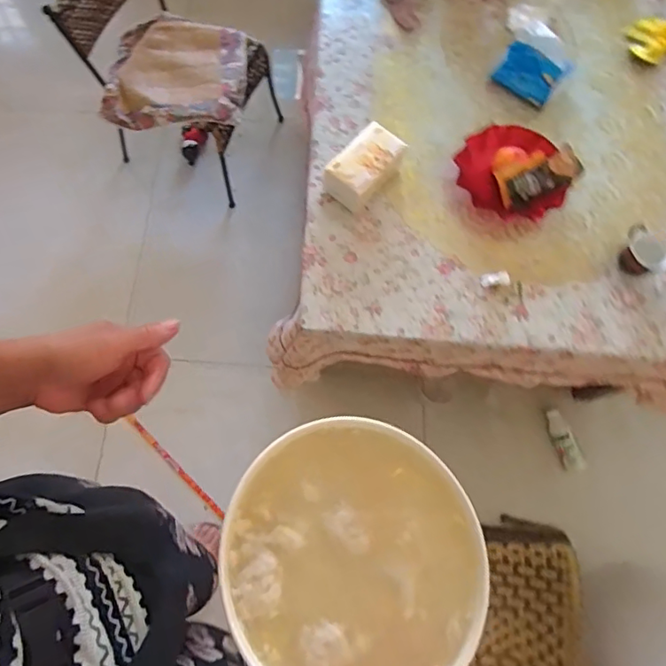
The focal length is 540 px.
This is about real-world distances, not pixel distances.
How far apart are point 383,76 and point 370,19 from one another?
0.520 ft

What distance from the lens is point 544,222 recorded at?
1.08 m

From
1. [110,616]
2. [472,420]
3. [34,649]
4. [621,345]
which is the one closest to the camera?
[34,649]

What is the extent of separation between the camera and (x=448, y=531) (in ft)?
1.16

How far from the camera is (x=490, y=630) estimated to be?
1.07 metres

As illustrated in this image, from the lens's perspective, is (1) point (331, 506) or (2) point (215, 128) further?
(2) point (215, 128)

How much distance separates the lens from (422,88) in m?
1.14

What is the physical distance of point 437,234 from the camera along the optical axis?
1057 mm

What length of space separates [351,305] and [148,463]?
709 millimetres

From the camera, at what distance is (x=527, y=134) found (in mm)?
1085

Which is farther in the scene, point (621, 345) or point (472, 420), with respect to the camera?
point (472, 420)

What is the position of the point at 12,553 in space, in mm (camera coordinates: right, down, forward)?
(-217, 146, 358)

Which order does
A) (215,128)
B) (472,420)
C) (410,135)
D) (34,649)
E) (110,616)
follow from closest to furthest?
(34,649)
(110,616)
(410,135)
(215,128)
(472,420)

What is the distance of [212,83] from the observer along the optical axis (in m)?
1.31

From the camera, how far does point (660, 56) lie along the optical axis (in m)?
1.20

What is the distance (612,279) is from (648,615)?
2.046ft

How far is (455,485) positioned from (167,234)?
144.1cm

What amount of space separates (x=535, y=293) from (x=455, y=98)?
443mm

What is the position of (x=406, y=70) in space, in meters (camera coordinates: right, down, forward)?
(0.158, -0.594, 1.160)

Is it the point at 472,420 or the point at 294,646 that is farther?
the point at 472,420

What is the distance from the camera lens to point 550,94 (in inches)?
45.15

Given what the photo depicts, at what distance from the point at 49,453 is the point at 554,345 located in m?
1.09

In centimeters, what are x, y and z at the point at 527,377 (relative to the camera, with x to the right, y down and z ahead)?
(38.4, 7.6, 117.8)
